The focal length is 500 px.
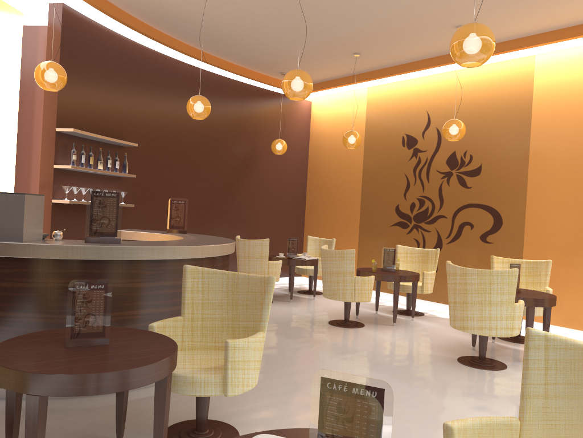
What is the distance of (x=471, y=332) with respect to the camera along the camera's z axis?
4.90m

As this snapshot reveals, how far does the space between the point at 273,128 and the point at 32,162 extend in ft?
14.8

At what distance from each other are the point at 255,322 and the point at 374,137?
6.73 m

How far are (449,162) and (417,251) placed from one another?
1.53 m

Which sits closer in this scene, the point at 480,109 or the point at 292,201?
the point at 480,109

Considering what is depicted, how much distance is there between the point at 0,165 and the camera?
6.31 m

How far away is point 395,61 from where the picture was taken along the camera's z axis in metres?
8.30

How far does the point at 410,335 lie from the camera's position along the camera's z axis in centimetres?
621

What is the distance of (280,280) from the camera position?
10.5m

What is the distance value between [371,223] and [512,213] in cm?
263

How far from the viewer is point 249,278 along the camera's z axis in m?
3.38

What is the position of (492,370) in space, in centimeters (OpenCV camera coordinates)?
(195, 147, 491)

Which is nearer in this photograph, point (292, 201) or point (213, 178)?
point (213, 178)

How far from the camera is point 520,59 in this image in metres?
7.37

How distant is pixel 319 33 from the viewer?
23.7 feet

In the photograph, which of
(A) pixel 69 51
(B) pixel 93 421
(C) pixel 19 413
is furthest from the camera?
(A) pixel 69 51

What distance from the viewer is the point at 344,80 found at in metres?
9.38

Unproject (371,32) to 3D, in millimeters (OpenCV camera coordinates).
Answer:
(1120, -2603, 7070)

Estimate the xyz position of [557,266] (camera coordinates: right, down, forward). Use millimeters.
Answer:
(3625, 648, 6877)

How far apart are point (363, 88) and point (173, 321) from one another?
736 cm

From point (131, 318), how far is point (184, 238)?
1347 mm

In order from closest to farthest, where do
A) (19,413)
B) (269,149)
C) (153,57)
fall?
(19,413)
(153,57)
(269,149)

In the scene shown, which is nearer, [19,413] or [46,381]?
[46,381]
